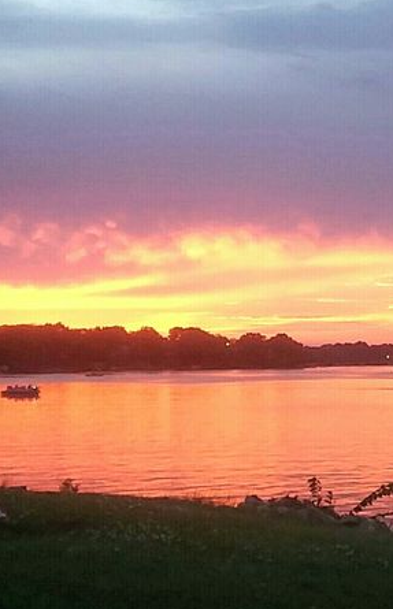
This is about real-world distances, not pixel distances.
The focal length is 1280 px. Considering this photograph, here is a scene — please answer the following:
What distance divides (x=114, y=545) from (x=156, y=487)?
18.8 m

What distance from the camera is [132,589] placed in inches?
329

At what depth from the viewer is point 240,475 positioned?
33.3 meters

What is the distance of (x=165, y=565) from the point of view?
9195 mm

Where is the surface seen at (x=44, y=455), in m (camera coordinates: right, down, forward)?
(-4.70, 4.66, 39.53)

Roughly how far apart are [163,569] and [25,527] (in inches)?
98.6

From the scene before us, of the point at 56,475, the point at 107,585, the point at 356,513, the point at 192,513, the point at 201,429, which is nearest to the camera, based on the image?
the point at 107,585

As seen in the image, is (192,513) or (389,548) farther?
(192,513)

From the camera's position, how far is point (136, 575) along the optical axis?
8.80m

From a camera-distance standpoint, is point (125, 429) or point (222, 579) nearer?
point (222, 579)

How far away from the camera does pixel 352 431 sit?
54816mm

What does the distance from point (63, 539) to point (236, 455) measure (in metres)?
30.3

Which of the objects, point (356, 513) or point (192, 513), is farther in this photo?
point (356, 513)

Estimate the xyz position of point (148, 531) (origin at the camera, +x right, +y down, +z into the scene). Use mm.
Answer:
(-409, 1938, 10934)

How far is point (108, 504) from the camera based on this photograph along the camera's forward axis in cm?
1411

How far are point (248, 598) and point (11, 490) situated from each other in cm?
868

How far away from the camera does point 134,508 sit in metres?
13.6

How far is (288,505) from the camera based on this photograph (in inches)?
760

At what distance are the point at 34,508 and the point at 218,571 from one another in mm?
4073

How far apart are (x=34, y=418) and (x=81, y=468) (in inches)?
1327

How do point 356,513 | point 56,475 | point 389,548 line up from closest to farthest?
point 389,548
point 356,513
point 56,475

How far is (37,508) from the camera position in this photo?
1267cm

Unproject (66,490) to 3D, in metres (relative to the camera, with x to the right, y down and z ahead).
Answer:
(-1.90, 2.72, 18.72)
